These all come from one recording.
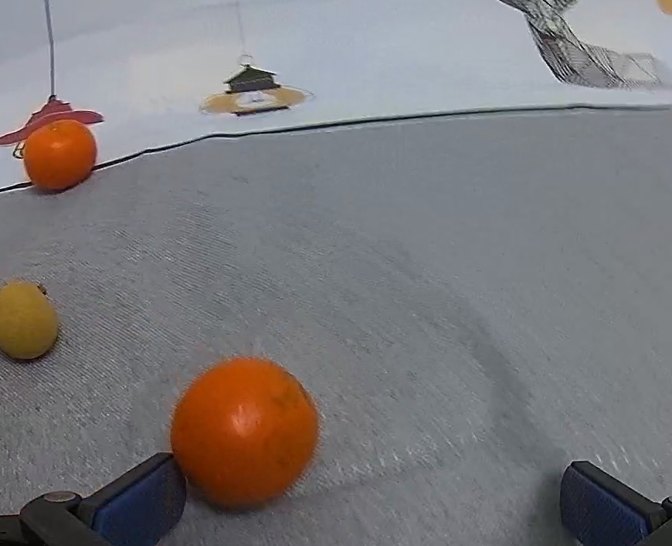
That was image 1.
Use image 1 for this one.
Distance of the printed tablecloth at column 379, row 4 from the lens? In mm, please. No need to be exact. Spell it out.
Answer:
three hundred eighty-four millimetres
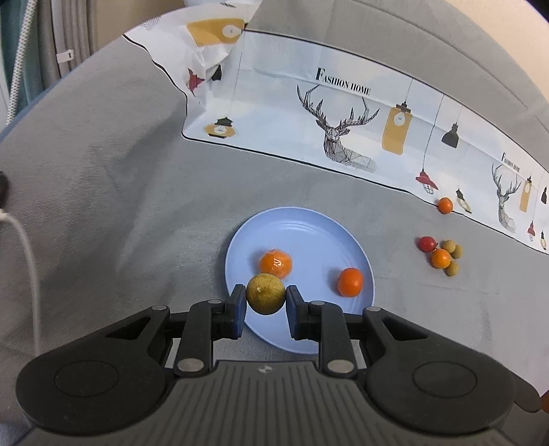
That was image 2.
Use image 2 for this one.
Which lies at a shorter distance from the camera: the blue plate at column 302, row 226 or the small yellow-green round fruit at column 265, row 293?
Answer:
the small yellow-green round fruit
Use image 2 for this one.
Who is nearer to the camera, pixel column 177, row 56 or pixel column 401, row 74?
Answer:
pixel column 177, row 56
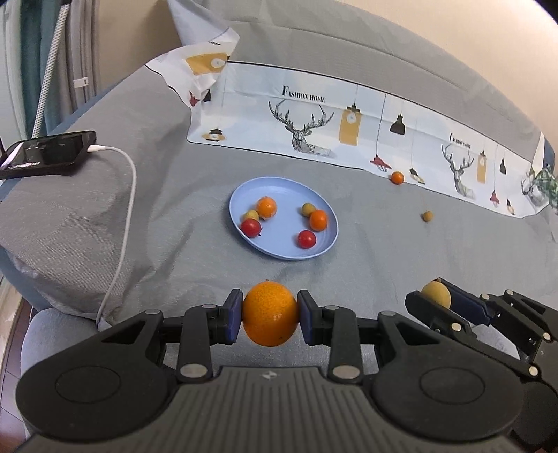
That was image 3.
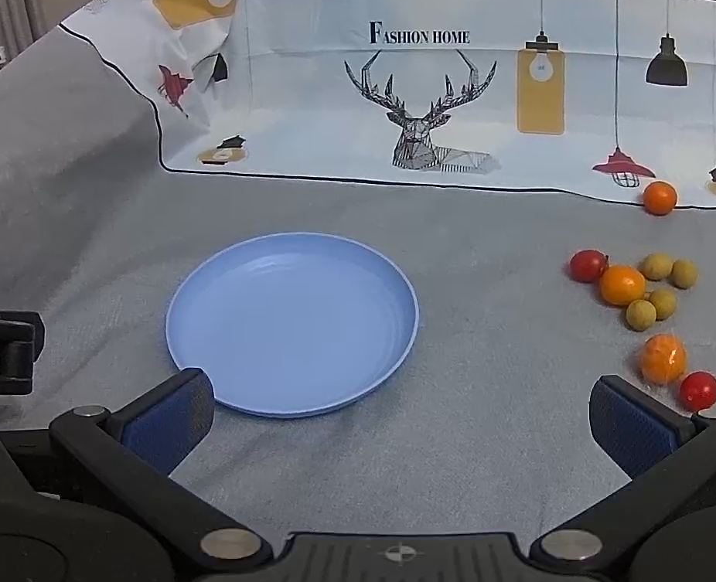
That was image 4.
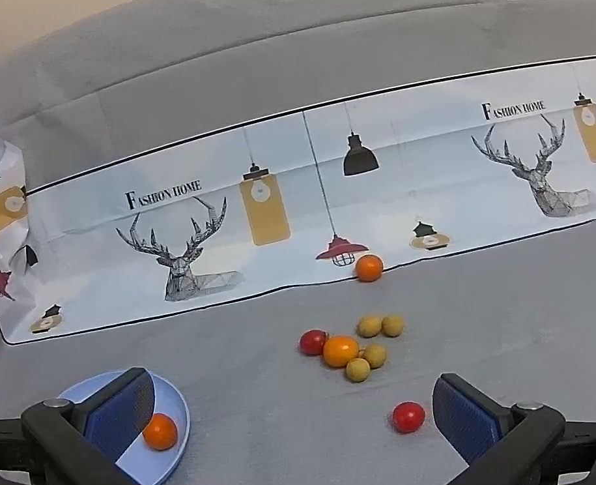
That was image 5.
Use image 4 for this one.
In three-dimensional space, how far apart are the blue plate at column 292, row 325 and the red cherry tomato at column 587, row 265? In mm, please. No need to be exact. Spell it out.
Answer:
two hundred fifty-nine millimetres
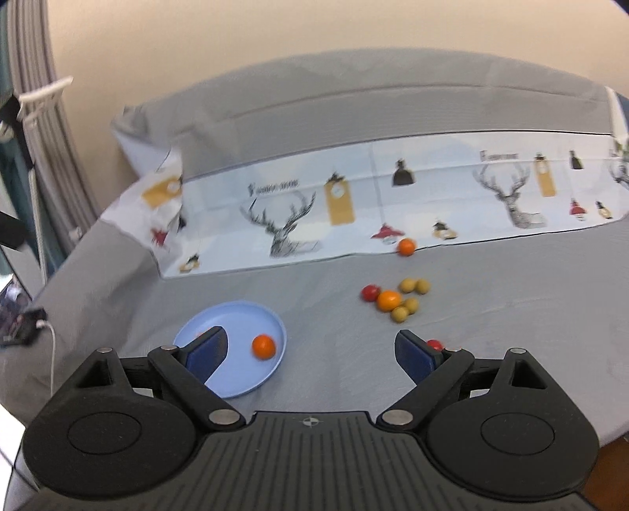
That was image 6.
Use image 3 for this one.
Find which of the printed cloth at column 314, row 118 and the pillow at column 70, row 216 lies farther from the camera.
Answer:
the printed cloth
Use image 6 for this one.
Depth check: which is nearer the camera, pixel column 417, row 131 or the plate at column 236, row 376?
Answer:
the plate at column 236, row 376
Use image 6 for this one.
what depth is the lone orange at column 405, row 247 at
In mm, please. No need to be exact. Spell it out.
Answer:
five hundred eighty-one millimetres
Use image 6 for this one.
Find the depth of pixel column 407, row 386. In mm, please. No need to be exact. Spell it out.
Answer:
three hundred sixty-one millimetres
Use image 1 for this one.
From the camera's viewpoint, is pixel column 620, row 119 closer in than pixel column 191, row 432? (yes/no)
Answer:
no
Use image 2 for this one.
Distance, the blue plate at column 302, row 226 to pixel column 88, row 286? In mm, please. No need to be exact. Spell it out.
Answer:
two hundred eighty-one millimetres
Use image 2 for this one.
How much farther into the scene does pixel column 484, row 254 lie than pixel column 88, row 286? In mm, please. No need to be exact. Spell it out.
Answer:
two hundred thirty-five millimetres
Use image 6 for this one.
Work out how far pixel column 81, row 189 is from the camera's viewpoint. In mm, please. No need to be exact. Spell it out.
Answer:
eight hundred fifty-six millimetres
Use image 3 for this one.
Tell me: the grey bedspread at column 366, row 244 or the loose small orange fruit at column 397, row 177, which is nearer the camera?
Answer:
the grey bedspread
